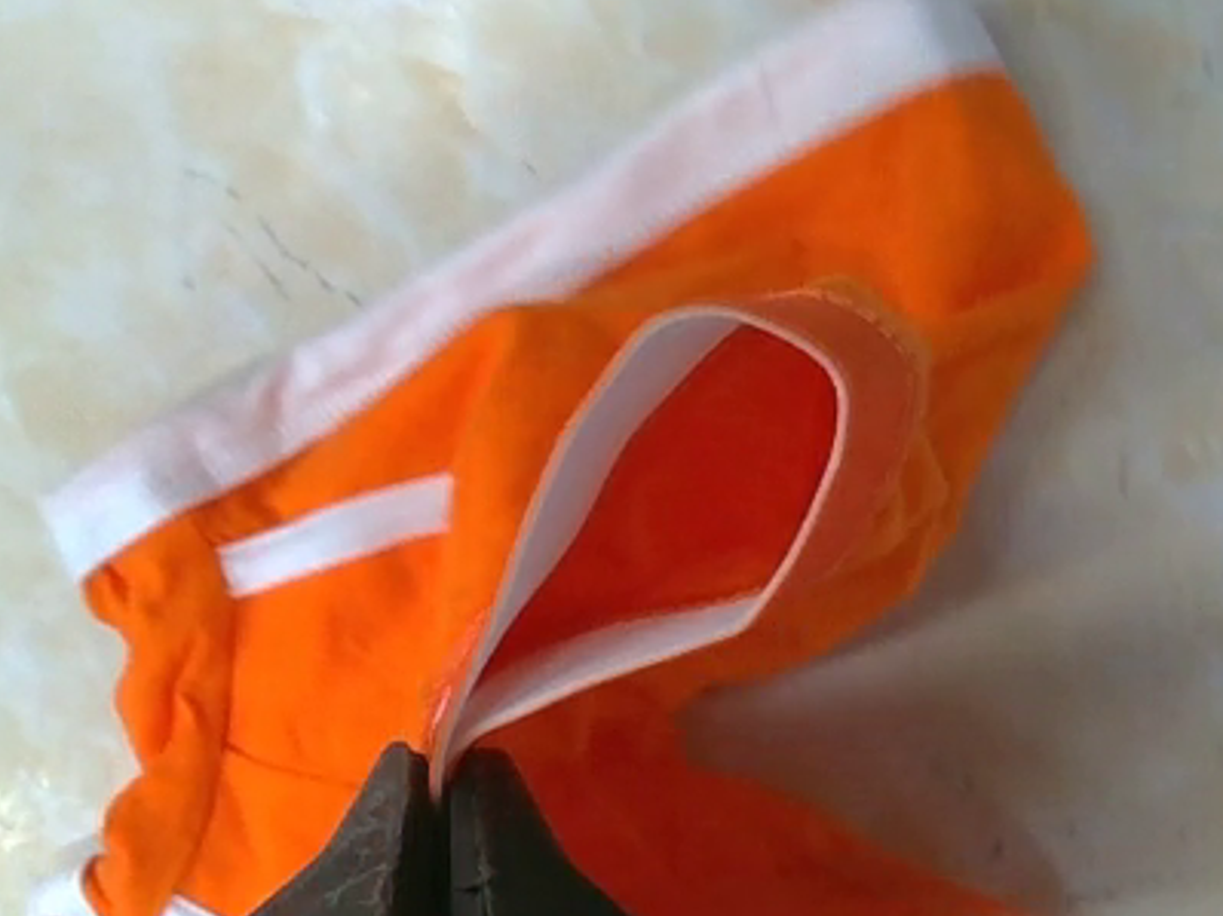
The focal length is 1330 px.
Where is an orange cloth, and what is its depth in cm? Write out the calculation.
Location: (387, 583)
Endpoints: (63, 493), (965, 489)
Apparent size = sqrt((965 - 63)**2 + (493 - 489)**2) = 902 px
Physical size ~ 15.7 cm
Distance from the camera = focal length * physical size / apparent size = 1330 * 15.7 / 902 = 23.1 cm
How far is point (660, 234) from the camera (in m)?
0.228
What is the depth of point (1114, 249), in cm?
20.8
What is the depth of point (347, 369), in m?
0.246
